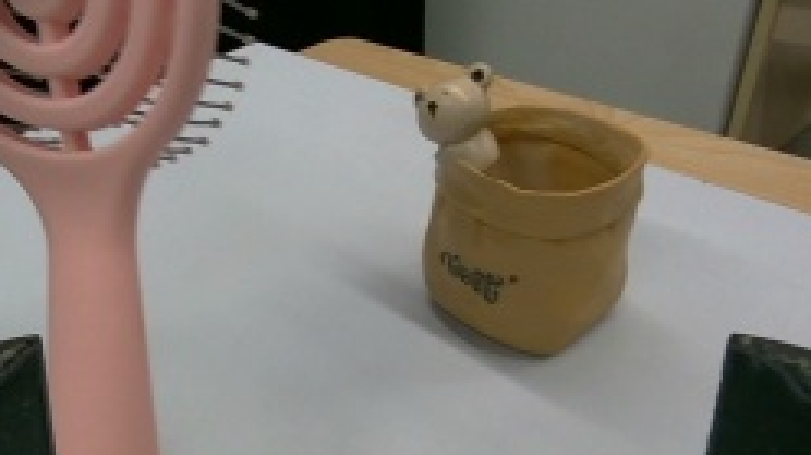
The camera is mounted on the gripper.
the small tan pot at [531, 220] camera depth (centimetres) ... 25.1
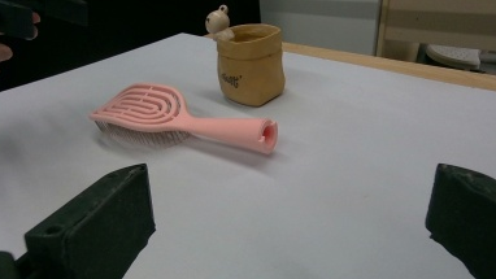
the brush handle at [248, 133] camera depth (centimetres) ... 23.9
